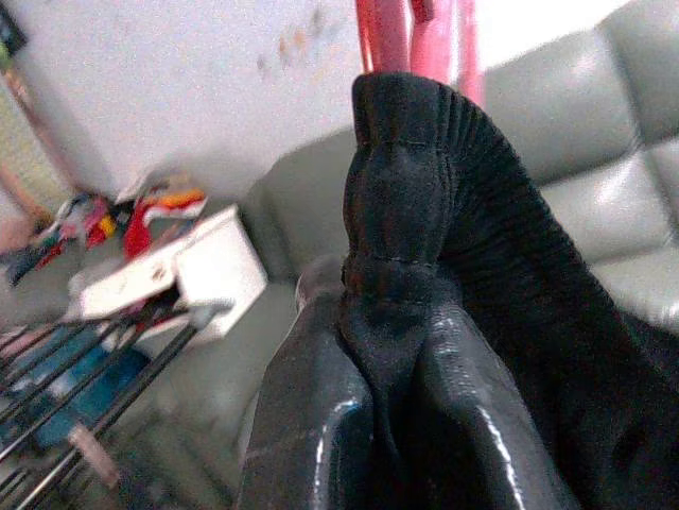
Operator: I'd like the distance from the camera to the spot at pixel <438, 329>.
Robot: 0.064 m.
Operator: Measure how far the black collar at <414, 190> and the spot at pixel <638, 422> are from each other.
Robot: 0.076 m.
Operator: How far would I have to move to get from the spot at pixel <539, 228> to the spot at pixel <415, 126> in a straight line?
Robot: 0.039 m.
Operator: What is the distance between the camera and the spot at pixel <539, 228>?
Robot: 0.087 m.
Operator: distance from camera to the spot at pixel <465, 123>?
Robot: 0.072 m.
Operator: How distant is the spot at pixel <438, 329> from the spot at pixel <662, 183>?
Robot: 1.141 m.
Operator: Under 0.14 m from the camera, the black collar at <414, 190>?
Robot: Yes.
